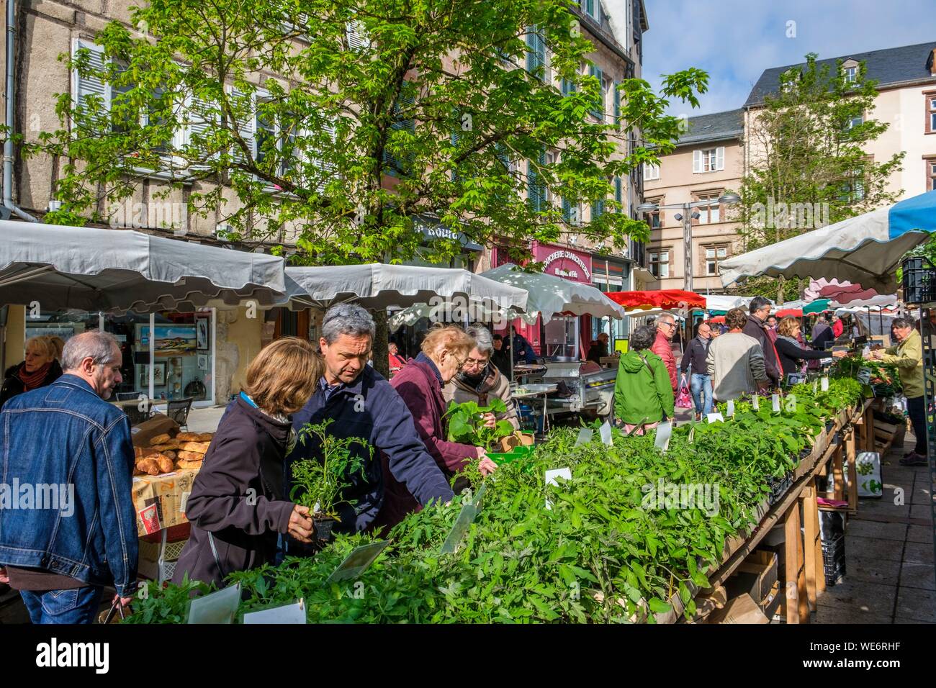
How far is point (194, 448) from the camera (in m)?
4.90
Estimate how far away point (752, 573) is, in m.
3.41
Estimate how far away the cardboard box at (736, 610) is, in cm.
276.8
